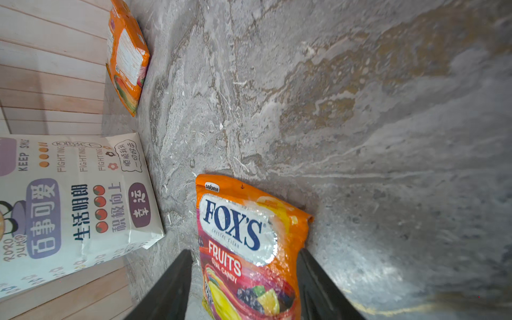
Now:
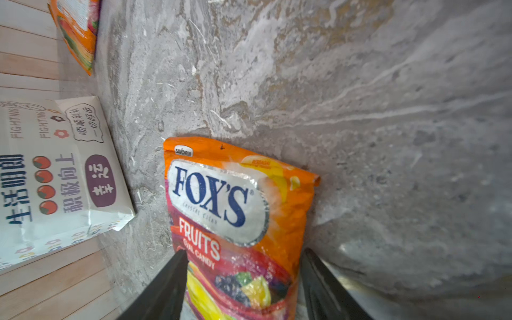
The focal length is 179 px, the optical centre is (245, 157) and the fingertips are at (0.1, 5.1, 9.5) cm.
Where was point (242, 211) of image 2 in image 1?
[257, 238]
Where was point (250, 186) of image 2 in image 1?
[263, 220]
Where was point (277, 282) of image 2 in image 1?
[284, 294]
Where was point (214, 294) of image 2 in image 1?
[236, 303]
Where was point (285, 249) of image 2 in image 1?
[289, 269]
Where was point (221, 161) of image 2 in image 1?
[242, 199]
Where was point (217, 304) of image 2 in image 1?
[238, 312]
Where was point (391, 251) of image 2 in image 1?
[367, 273]
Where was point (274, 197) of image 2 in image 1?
[280, 230]
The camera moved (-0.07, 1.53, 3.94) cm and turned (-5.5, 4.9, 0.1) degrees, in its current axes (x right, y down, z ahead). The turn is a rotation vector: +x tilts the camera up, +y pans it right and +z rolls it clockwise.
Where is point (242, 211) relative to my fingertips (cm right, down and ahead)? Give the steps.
In image 1: (257, 238)
Lens distortion: small
With the camera's turn undone = (257, 238) rotated by (5.5, -4.9, -0.1) degrees = (242, 218)
Disparity in y = 218 - 211 = 7 px, too small to triangulate
Depth by eye ≈ 8.6 cm
Right of the camera ≈ -0.2 cm
Down from the camera ≈ 2.4 cm
Offset = (right, down, depth) - fingertips = (-0.2, 2.4, 8.6) - (0.1, 5.1, 9.5) = (-0.3, -2.7, -0.9) cm
Would closing now pinch that exact spot? no
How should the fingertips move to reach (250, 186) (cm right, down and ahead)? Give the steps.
In image 1: (263, 220)
Lens distortion: small, but non-square pixels can throw off triangulation
Depth by eye ≈ 8.3 cm
Right of the camera = (x - centre x) · depth / focal length = (250 - 245) · 8.3 / 179 = 0.2 cm
Down from the camera = (y - centre y) · depth / focal length = (186 - 157) · 8.3 / 179 = 1.3 cm
Offset = (right, down, depth) - fingertips = (0.2, 1.3, 8.3) - (0.1, 5.1, 9.5) = (0.1, -3.8, -1.2) cm
Would closing now pinch that exact spot? no
